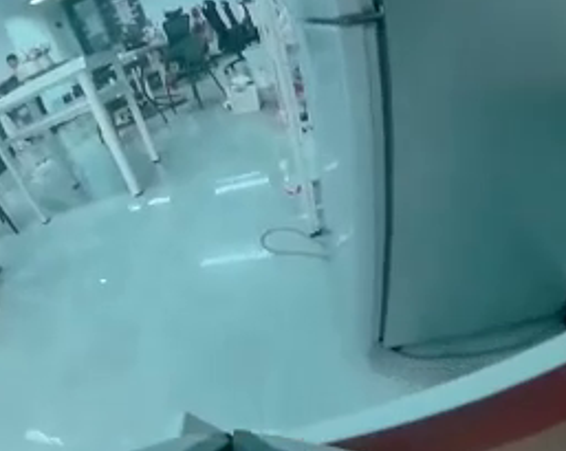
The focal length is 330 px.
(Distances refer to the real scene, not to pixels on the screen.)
| dist the point at (42, 278) to the point at (300, 262) | 1.22 metres |
| dist the point at (175, 256) to the point at (60, 282) | 0.58 metres |
| dist the point at (168, 203) to the point at (3, 104) | 1.07 metres |
